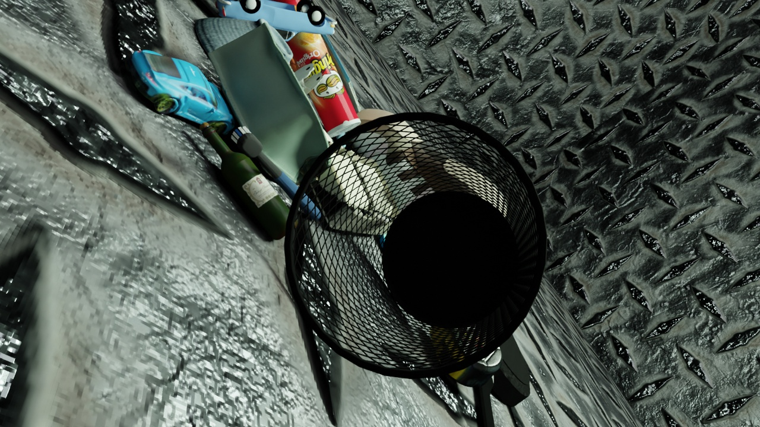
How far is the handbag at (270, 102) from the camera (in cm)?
50.6
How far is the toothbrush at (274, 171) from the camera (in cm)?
44.8
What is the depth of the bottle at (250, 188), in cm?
42.0
